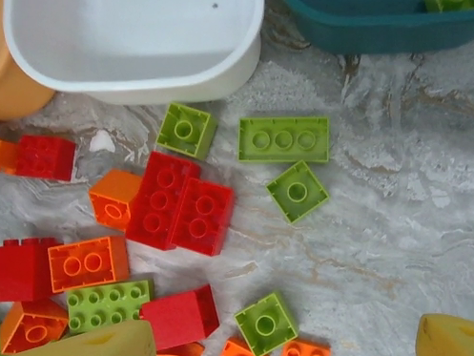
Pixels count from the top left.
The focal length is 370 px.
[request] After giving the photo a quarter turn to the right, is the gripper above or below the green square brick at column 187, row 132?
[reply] Below
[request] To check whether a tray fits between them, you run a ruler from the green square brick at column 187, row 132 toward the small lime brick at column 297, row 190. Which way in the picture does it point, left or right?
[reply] Right
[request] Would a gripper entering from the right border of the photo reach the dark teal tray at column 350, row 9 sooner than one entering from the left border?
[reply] Yes
